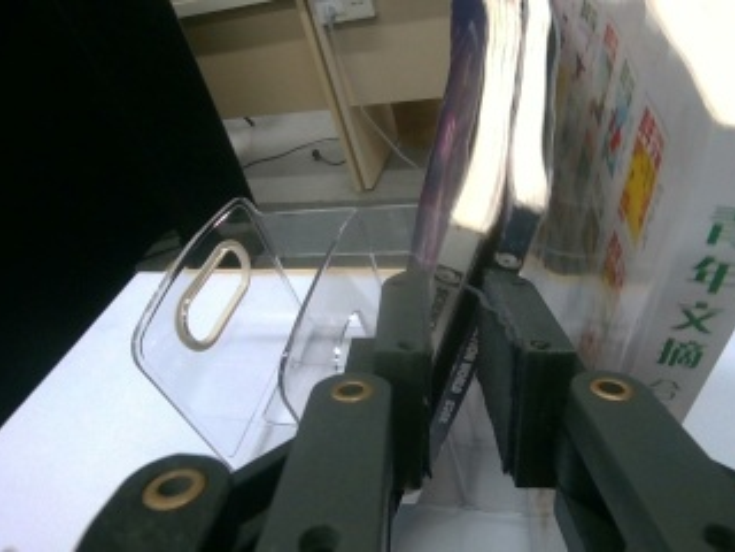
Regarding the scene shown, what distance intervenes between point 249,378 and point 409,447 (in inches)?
11.79

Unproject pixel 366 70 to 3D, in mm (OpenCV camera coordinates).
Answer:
(-2, -637, 1553)

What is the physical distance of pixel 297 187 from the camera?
6.584ft

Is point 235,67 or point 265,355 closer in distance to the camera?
point 265,355

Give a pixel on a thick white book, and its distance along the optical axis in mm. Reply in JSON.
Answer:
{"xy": [715, 196], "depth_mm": 78}

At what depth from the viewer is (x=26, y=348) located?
130.0 cm

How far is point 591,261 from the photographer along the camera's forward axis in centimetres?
15.5

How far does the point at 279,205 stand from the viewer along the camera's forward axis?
192.7cm

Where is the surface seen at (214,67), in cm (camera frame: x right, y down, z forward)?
(-50.6, -69.4, 170.8)

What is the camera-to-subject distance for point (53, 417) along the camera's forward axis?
449 millimetres

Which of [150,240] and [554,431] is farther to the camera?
[150,240]

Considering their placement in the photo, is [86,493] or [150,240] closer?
[86,493]

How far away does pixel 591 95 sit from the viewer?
158 mm

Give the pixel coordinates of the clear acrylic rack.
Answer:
(223, 334)

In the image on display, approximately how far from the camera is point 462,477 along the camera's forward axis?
0.31 metres

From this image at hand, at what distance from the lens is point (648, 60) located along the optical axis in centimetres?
9.3

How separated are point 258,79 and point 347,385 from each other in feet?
5.85

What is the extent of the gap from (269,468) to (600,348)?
0.09 m

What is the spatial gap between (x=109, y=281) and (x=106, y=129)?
1.413 ft

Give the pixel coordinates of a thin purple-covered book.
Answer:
[472, 173]
